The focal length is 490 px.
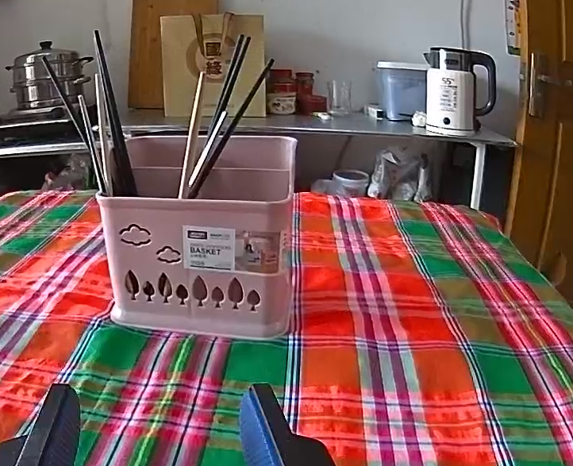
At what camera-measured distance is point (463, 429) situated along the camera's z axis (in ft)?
0.94

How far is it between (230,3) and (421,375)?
158.6 cm

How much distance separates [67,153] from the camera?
1.41m

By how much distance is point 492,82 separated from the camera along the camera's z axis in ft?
4.09

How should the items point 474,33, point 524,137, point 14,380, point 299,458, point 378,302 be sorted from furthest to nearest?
point 474,33, point 524,137, point 378,302, point 14,380, point 299,458

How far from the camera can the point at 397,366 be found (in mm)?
345

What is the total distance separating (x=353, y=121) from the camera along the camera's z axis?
58.08 inches

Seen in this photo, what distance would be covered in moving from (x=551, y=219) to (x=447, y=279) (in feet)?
3.85

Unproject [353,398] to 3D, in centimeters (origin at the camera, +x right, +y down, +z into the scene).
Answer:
(4.8, 10.7, 31.1)

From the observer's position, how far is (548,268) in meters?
1.48

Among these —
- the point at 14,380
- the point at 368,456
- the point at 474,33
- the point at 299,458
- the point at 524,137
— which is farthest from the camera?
the point at 474,33

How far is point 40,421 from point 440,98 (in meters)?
1.36

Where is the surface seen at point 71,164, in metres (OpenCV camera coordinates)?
(-0.651, -0.220, 1.390)

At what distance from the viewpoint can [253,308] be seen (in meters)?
0.37

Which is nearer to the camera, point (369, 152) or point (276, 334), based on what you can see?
point (276, 334)

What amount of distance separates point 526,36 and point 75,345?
55.24 inches

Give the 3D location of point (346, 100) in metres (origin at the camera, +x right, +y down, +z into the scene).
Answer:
(0.215, -0.440, 1.599)

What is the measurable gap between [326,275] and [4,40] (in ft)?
5.77

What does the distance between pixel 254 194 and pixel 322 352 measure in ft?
0.43

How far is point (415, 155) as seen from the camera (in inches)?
63.26

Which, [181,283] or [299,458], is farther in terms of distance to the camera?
[181,283]

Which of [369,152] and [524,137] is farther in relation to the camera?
[369,152]

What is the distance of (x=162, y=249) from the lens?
1.184ft
